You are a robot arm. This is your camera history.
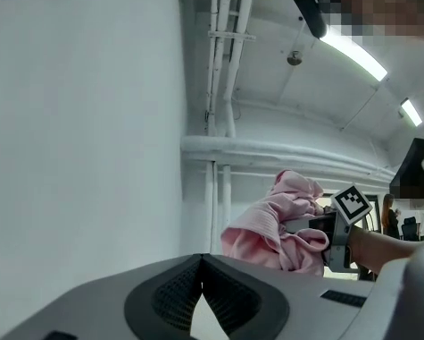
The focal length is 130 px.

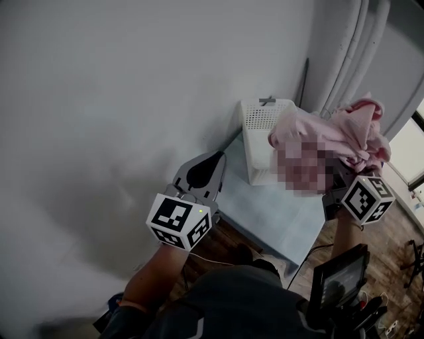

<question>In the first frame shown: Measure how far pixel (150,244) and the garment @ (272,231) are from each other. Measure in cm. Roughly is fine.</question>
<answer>59 cm.</answer>
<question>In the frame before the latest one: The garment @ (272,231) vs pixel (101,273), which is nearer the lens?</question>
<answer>The garment @ (272,231).</answer>
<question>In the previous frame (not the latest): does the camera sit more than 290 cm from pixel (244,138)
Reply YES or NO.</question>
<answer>NO.</answer>
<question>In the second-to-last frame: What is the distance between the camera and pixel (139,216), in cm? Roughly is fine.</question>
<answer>46 cm.</answer>
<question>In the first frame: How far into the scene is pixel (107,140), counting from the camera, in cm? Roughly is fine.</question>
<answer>28 cm.</answer>
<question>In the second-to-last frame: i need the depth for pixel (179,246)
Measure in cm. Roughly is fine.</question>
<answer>123 cm.</answer>
